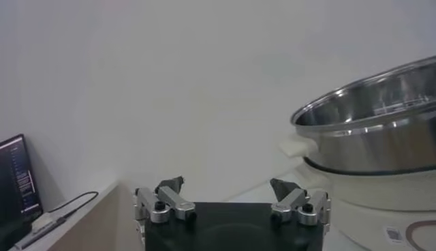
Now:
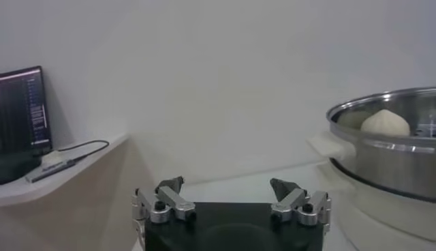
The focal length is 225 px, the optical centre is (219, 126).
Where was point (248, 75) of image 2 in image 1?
[219, 100]
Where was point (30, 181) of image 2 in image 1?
[20, 248]
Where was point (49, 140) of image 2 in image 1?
[38, 204]
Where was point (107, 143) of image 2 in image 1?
[96, 193]
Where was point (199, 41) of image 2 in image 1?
[168, 79]
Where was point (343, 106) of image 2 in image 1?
[305, 109]
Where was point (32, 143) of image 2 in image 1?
[22, 211]
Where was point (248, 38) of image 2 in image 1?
[212, 68]
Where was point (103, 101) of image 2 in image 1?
[88, 153]
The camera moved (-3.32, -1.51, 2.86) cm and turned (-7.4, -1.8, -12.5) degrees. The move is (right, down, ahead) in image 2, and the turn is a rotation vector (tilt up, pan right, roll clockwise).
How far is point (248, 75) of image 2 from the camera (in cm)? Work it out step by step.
Same point in image 1: (219, 100)
Lens distortion: small
With the camera's turn undone = (219, 100) rotated by (7.4, 1.8, 12.5) degrees = (235, 72)
Disparity in x = 235 - 248 = -13 px
Pixels from centre = 235 - 219 = 16 px
Depth = (focal length · move right - pixels from centre · move ahead) / disparity = (225 · (-3.32) - 16 · 2.86) / (-13) = (-747 - 45.76) / (-13) = -792.76 / (-13) = 61.0 cm
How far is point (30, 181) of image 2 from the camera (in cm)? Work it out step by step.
Same point in image 1: (20, 248)
Lens distortion: small
With the camera's turn undone = (20, 248) rotated by (7.4, 1.8, 12.5) degrees = (24, 169)
Disparity in y = 169 - 181 = -12 px
Pixels from centre = 169 - 126 = 43 px
Depth = (focal length · move down - pixels from centre · move ahead) / disparity = (225 · (-1.51) - 43 · 2.86) / (-12) = (-339.75 - 122.98) / (-12) = -462.73 / (-12) = 38.6 cm
